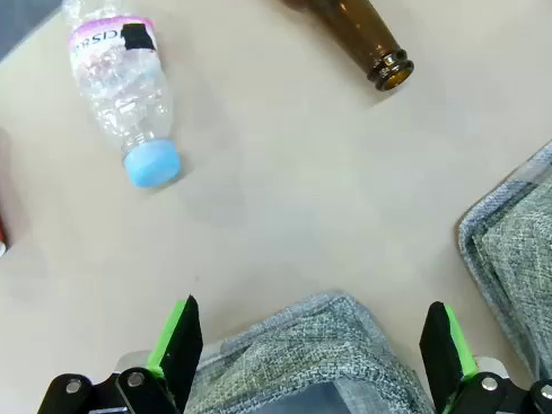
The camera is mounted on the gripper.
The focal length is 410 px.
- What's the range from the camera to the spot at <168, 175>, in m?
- Around 0.235 m.
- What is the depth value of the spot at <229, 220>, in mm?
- About 247 mm from the camera.
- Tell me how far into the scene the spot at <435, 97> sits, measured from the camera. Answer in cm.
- Around 23.4 cm.
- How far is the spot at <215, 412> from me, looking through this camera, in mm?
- I'd say 131 mm.
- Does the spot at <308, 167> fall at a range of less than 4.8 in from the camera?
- no
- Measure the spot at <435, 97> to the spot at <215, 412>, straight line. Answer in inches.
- I'd say 8.3 in.
